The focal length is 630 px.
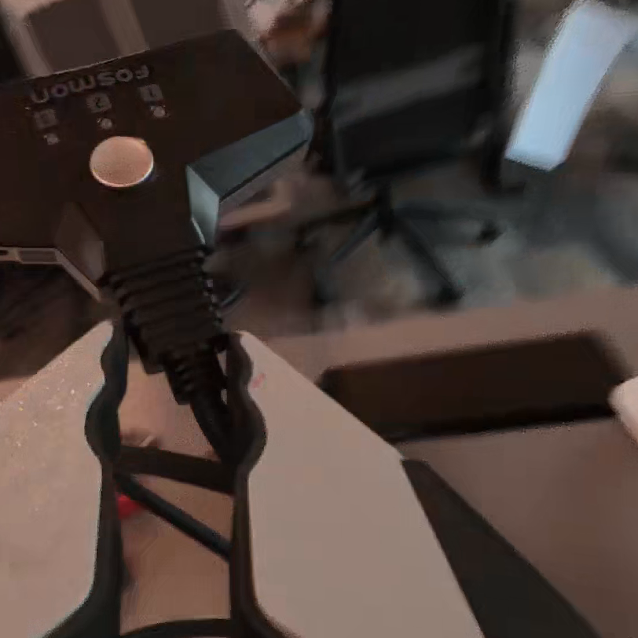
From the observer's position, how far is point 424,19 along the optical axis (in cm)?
174.3

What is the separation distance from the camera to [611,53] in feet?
7.860

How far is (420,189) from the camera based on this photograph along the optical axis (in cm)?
273.5

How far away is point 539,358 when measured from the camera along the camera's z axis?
0.644 meters

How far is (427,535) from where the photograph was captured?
0.276 ft

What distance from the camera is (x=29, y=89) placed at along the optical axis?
14.4 cm
